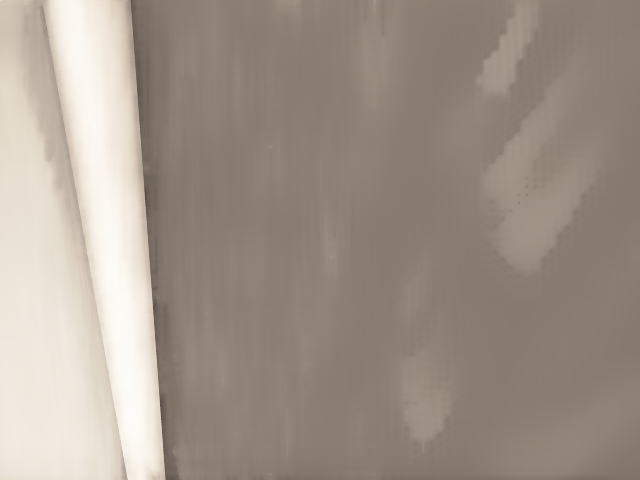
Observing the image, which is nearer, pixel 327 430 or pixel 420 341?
pixel 420 341

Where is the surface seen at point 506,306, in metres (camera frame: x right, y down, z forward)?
(0.025, 0.009, 0.066)

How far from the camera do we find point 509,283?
6.5cm

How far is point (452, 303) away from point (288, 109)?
0.08 meters

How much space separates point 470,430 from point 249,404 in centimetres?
16.7

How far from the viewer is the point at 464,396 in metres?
0.08

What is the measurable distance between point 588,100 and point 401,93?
3.6 centimetres

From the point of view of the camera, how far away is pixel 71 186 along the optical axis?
2.253 ft

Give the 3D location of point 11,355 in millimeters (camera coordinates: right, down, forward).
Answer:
(-146, 55, 233)

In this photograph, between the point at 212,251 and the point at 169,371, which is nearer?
the point at 212,251

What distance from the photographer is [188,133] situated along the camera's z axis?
304mm

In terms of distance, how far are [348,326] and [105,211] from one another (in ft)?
2.55

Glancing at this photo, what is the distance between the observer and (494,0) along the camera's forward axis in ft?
0.20

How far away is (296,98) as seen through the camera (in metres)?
0.13

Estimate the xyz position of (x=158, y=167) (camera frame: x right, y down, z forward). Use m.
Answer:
(-0.171, -0.077, 0.521)

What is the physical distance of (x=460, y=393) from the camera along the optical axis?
0.254 feet

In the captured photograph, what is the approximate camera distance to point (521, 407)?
6.5 centimetres

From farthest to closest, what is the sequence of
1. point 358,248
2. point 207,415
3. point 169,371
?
point 169,371
point 207,415
point 358,248

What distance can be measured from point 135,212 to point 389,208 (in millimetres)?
802

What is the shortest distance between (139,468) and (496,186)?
154.0 centimetres

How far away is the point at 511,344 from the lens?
6.6cm

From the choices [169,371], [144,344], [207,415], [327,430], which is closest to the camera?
[327,430]

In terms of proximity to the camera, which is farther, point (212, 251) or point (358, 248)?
point (212, 251)
